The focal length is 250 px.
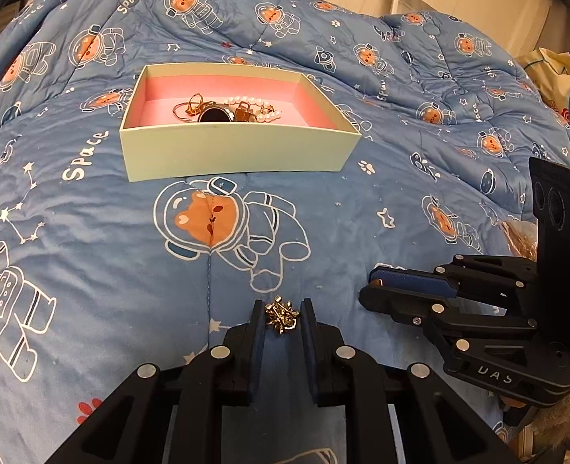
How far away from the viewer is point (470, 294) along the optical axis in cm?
12.8

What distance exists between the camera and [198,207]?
0.528 ft

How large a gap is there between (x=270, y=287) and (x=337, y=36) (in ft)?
1.931

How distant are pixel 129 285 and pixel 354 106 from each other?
370mm

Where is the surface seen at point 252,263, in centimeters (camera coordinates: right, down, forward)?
(-1.9, 1.9, 14.5)

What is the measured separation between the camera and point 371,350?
124mm

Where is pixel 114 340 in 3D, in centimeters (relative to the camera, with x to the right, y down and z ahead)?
(-8.2, 5.1, 8.7)

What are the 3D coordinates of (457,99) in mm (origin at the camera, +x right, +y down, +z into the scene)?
(437, -344, 439)

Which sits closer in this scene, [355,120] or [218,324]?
[218,324]

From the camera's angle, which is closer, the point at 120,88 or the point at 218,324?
the point at 218,324

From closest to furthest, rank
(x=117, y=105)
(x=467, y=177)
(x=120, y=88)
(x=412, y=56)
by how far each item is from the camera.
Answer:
(x=117, y=105), (x=120, y=88), (x=467, y=177), (x=412, y=56)

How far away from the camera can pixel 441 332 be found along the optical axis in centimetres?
9.7

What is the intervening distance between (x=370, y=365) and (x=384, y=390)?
0.035ft

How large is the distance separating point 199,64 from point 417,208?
295 millimetres

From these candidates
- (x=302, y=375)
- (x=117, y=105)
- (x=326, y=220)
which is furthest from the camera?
(x=117, y=105)

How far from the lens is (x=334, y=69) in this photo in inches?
17.40

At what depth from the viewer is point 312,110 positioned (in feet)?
0.880

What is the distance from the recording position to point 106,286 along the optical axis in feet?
0.339

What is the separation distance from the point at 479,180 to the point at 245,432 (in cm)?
49.7

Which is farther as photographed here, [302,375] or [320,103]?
[320,103]

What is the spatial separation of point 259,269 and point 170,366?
75 mm

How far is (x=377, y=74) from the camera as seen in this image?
19.14 inches

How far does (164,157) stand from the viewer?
15.5 cm
